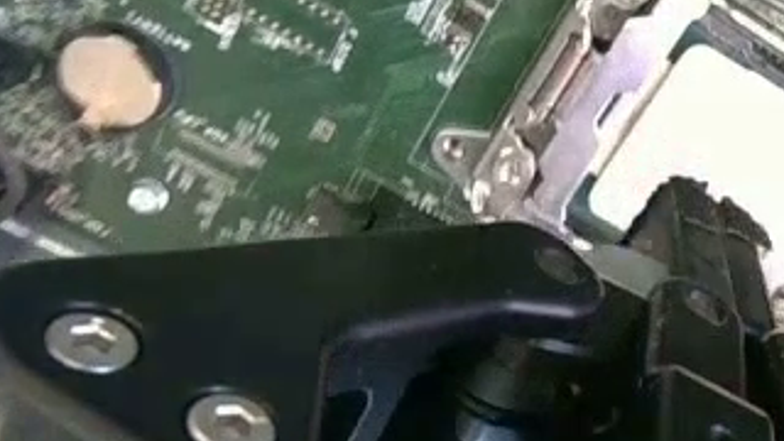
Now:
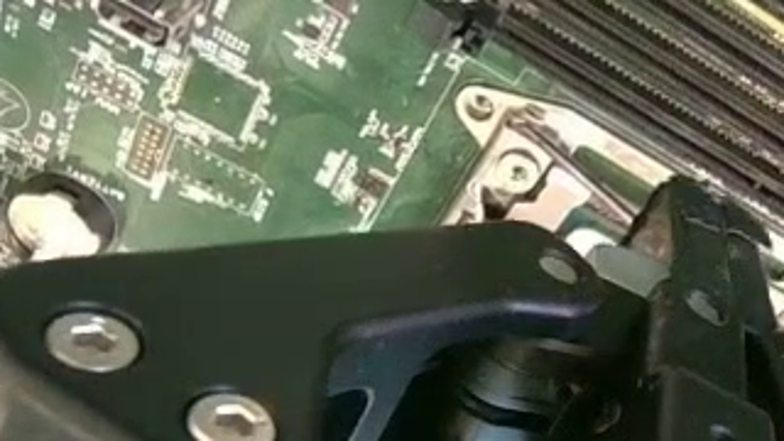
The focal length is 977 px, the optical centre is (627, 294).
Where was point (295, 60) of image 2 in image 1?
out of view
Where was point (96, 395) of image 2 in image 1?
on the gripper
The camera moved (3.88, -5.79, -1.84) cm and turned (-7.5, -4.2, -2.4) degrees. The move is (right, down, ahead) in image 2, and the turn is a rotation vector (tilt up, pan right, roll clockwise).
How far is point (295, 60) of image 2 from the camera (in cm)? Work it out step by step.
Match in image 1: out of view, so can't triangulate
Estimated depth ~ 18.9 cm
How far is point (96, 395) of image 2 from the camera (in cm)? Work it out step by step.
Match in image 1: it moves with the camera, so can't triangulate
Estimated depth ~ 6.7 cm
